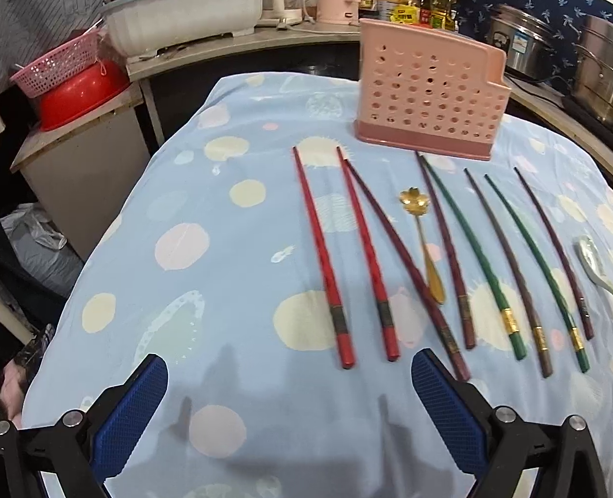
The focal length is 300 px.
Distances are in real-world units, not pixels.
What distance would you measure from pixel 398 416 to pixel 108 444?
0.480ft

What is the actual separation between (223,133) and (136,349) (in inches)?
11.17

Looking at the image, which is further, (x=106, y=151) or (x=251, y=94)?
(x=106, y=151)

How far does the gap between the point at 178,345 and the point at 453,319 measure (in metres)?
0.186

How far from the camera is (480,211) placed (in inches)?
10.42

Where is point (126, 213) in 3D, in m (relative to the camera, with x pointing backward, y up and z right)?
(-0.257, 0.037, -0.178)

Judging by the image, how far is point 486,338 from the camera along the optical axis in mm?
178

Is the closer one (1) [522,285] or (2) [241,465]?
(2) [241,465]

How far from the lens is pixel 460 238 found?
0.240m

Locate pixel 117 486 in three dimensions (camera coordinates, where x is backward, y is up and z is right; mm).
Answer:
(-103, -134, -105)

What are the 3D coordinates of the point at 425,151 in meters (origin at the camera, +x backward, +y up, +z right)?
(-0.332, 0.120, 0.146)

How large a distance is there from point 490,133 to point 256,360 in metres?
0.369

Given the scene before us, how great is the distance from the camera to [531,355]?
0.166 meters

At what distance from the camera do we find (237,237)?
9.20 inches

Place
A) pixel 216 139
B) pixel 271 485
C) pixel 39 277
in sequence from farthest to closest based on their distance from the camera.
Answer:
1. pixel 39 277
2. pixel 216 139
3. pixel 271 485

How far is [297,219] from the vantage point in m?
0.250

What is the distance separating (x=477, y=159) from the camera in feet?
1.079

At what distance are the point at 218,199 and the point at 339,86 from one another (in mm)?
330

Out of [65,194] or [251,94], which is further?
[65,194]

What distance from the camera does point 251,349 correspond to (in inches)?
6.74

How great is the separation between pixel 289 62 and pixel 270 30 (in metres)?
0.120

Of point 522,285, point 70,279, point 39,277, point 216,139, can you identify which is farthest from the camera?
point 70,279

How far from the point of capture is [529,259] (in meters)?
0.226
